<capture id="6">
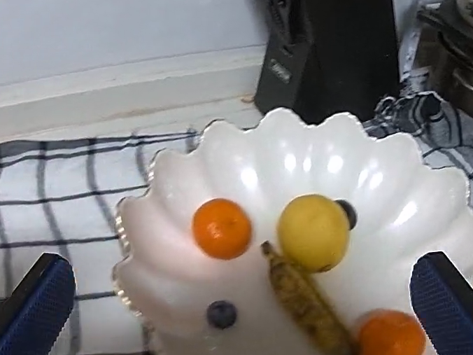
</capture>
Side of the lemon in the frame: right.
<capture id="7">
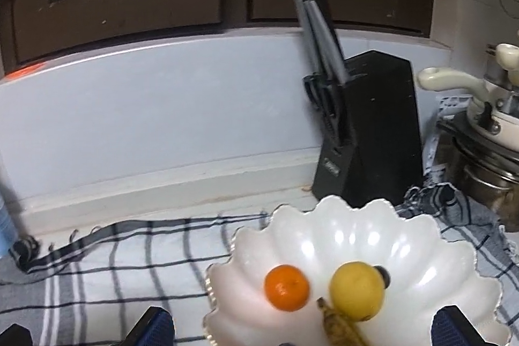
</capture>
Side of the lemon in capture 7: right.
